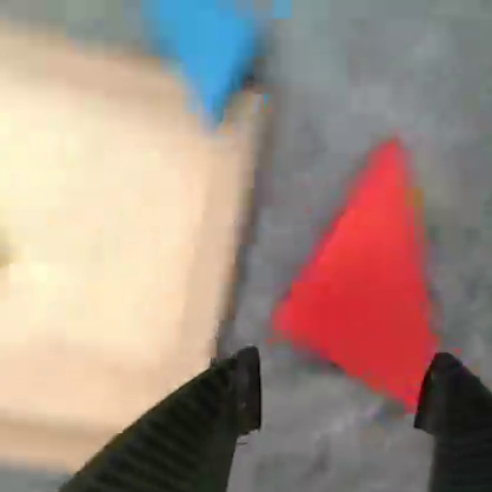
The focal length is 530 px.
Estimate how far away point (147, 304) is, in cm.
16.1
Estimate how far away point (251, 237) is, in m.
0.165
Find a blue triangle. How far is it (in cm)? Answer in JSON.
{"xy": [210, 35], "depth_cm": 13.7}
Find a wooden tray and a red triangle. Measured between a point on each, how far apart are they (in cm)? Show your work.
Wooden tray: pixel (112, 199), depth ≈ 15.3 cm
Red triangle: pixel (356, 306), depth ≈ 16.9 cm
Gap across the image ≈ 7.9 cm
Depth gap = 16.9 - 15.3 = 1.6 cm
Total distance = sqrt(gap across the image^2 + depth gap^2) = sqrt(7.9^2 + 1.6^2) = 8.1 cm
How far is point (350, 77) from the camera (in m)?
0.159
